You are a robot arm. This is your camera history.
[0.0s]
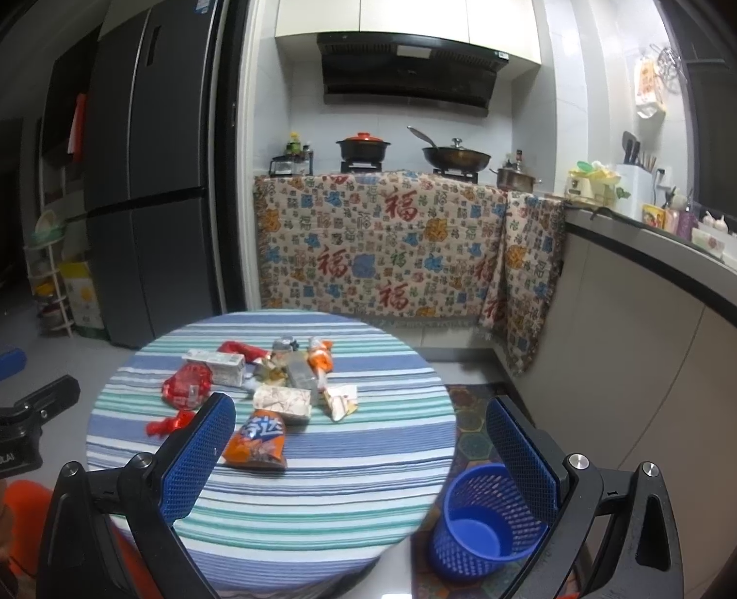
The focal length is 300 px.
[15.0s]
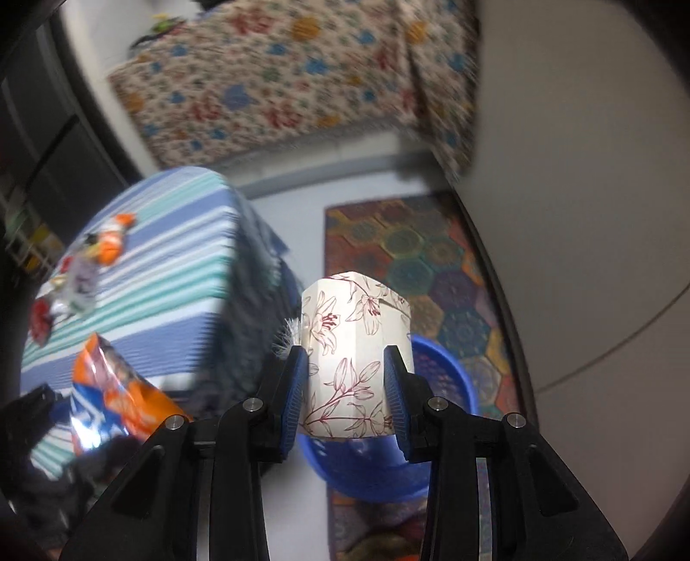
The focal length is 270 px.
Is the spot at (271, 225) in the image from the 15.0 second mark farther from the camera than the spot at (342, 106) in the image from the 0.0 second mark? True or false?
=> False
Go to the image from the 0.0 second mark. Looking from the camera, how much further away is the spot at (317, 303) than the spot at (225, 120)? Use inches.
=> Approx. 13.9 inches
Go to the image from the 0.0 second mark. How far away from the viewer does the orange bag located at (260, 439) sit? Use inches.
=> Approx. 13.1 inches
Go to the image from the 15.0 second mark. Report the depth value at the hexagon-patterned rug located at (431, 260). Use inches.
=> Approx. 29.7 inches
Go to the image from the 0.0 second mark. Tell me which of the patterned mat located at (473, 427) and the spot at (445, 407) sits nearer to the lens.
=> The spot at (445, 407)
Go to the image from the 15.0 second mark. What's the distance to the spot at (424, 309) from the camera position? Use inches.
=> Approx. 26.6 inches
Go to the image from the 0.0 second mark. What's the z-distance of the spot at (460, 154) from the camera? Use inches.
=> Approx. 45.2 inches
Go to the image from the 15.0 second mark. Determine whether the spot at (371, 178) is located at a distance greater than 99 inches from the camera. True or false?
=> False
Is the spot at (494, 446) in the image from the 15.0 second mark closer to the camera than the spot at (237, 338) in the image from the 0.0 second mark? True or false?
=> True
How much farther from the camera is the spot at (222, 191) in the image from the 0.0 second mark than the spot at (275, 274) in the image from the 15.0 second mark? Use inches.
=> 18.8 inches
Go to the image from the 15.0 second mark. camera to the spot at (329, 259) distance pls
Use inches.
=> Approx. 32.3 inches
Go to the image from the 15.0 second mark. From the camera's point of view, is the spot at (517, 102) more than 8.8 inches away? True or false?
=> True
